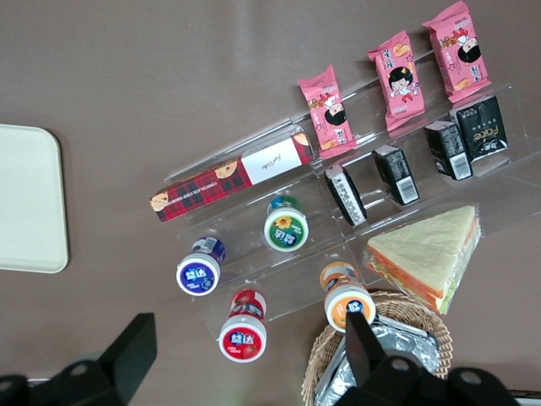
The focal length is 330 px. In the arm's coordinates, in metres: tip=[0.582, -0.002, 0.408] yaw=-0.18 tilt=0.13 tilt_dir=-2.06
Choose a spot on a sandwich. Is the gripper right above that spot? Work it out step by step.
Sandwich: pixel (423, 257)
Going straight down, the gripper lands at: (278, 177)
Offset right in the image ≈ 0.165 m
Offset up in the image ≈ -0.059 m
Image right, in the arm's axes = (cos(yaw), sin(yaw)) = (cos(-0.18), sin(-0.18)) = (0.984, -0.179)
Image up, in the arm's axes = (-sin(yaw), cos(yaw)) = (0.179, 0.984)
Move = offset right × image right + offset up × image up = 0.165 × (0.984, -0.179) + (-0.059) × (0.179, 0.984) = (0.152, -0.088) m
Target = tip + move = (0.582, -0.002) + (0.152, -0.088) = (0.734, -0.090) m
Distance to move = √(0.152² + (-0.088)²) = 0.176 m
Lined up (within 0.02 m)? 0.176 ≥ 0.02, so no
